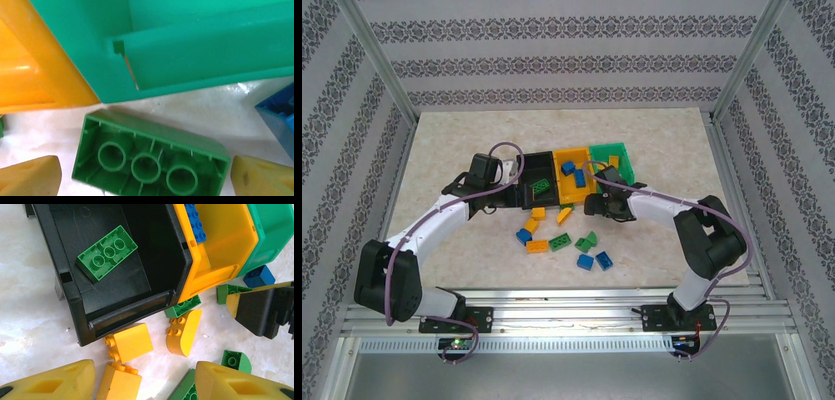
How far away from the fingertips is the green brick @ <150, 164> (centimeters)?
Answer: about 1.4 cm
